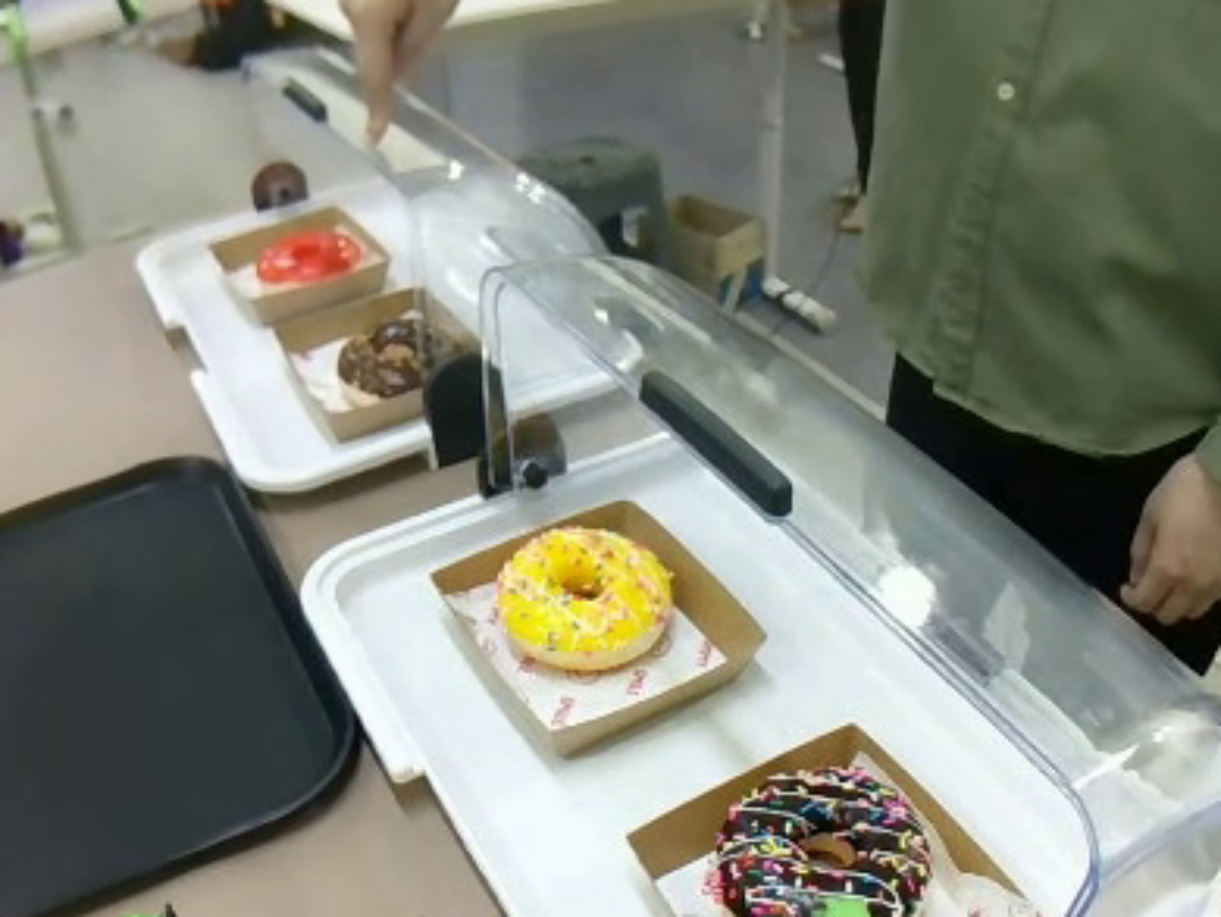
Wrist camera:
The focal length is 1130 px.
Q1. How wide does the hand have to open to take the yellow donut at [587, 599]? Report lengths in centimeters.
A1. 9.2

Q2. How far from the camera would you say the yellow donut at [587, 599] is? Report lengths in centimeters.
A2. 61.4

Q3. The red-glazed donut at [308, 255] and the black tray at [108, 693]: which of them is farther from the lens?
A3. red-glazed donut

